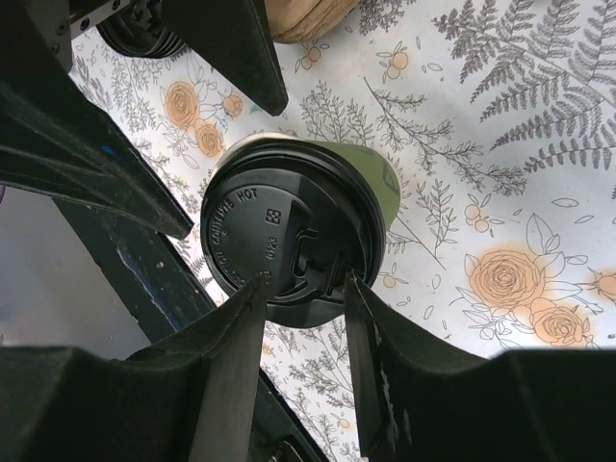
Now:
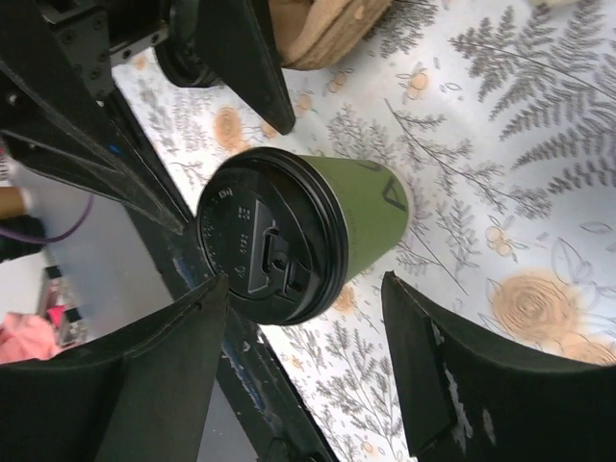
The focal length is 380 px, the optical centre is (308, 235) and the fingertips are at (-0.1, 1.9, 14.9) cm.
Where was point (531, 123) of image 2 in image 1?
[510, 105]
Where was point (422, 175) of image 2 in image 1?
[402, 156]
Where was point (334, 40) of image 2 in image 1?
[326, 12]
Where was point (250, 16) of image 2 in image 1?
out of view
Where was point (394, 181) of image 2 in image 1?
[386, 165]
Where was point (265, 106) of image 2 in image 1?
[253, 84]
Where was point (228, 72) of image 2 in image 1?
[206, 44]
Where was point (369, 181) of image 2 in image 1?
[372, 167]
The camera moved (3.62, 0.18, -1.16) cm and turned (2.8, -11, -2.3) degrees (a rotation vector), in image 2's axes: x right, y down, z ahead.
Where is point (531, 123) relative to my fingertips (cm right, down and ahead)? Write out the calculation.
Match in image 1: (510, 105)
Lens distortion: small
With the camera's turn undone = (510, 105) rotated by (-2.8, 11, 2.3) degrees = (617, 120)
Disparity in x = 617 - 531 = 86 px
Pixels from centre = 617 - 308 = 309 px
Depth = (focal length * move right - pixels from centre * move ahead) / disparity = (380 * 3.62 - 309 * (-1.16)) / 86 = (1375.6 - (-358.44)) / 86 = 1734.04 / 86 = 20.2 cm
Right of the camera ~ 12.0 cm
Down from the camera ~ -6.0 cm
Offset = (right, down, depth) - fingertips = (12.0, -6.0, 20.2) - (-0.1, 1.9, 14.9) = (12.1, -7.9, 5.3) cm
Between the fingers? no
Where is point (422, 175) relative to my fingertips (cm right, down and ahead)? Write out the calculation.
Match in image 1: (402, 156)
Lens distortion: small
With the camera's turn undone = (402, 156) rotated by (-2.8, 11, 2.3) degrees = (486, 176)
Disparity in x = 486 - 422 = 64 px
Pixels from centre = 486 - 308 = 178 px
Depth = (focal length * move right - pixels from centre * move ahead) / disparity = (380 * 3.62 - 178 * (-1.16)) / 64 = (1375.6 - (-206.48)) / 64 = 1582.08 / 64 = 24.7 cm
Right of the camera = (x - centre x) * depth / focal length = (422 - 308) * 24.7 / 380 = 7.4 cm
Down from the camera = (y - centre y) * depth / focal length = (175 - 235) * 24.7 / 380 = -3.9 cm
Offset = (right, down, depth) - fingertips = (7.4, -3.9, 24.7) - (-0.1, 1.9, 14.9) = (7.5, -5.8, 9.8) cm
Between the fingers? no
